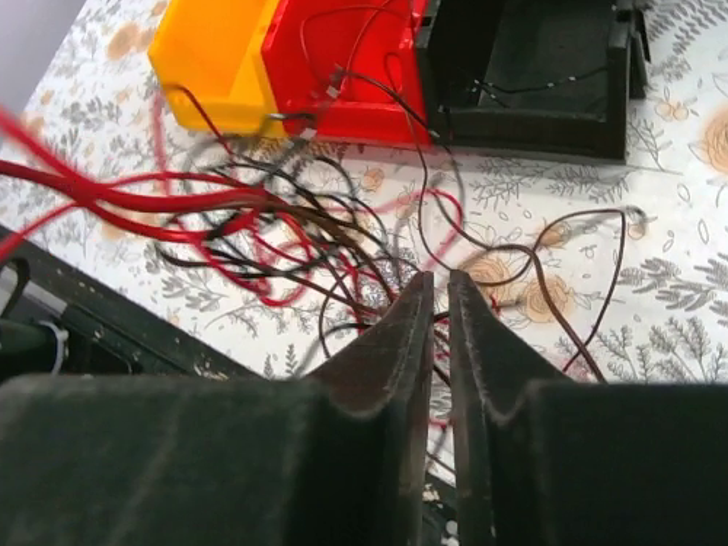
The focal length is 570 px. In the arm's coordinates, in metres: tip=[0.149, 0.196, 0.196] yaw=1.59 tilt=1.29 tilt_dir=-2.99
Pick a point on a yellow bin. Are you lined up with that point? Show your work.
Yellow bin: pixel (204, 50)
Going straight down, the gripper lands at: (589, 368)
Error right in the picture ≈ -0.282 m
Error up in the picture ≈ 0.265 m
Picture right, in the arm's axes = (cos(yaw), sin(yaw)) = (cos(1.59), sin(1.59)) = (-0.019, 1.000)
Picture up, in the arm's axes = (-sin(yaw), cos(yaw)) = (-1.000, -0.019)
Move = error right * picture right + error up * picture up = -0.282 * (-0.019, 1.000) + 0.265 * (-1.000, -0.019) = (-0.260, -0.287) m
New position = tip + move = (0.149, 0.196) + (-0.260, -0.287) = (-0.111, -0.091) m
Distance to move = sqrt((-0.260)^2 + (-0.287)^2) = 0.387 m
Lined up (within 0.02 m)? 0.387 >= 0.02, so no
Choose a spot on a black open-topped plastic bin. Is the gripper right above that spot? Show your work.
Black open-topped plastic bin: pixel (535, 13)
Going straight down, the gripper lands at: (589, 368)
Error right in the picture ≈ -0.013 m
Error up in the picture ≈ 0.236 m
Picture right, in the arm's axes = (cos(yaw), sin(yaw)) = (cos(1.59), sin(1.59)) = (-0.019, 1.000)
Picture up, in the arm's axes = (-sin(yaw), cos(yaw)) = (-1.000, -0.019)
Move = error right * picture right + error up * picture up = -0.013 * (-0.019, 1.000) + 0.236 * (-1.000, -0.019) = (-0.236, -0.017) m
New position = tip + move = (0.149, 0.196) + (-0.236, -0.017) = (-0.087, 0.179) m
Distance to move = sqrt((-0.236)^2 + (-0.017)^2) = 0.237 m
Lined up (within 0.02 m)? 0.237 >= 0.02, so no
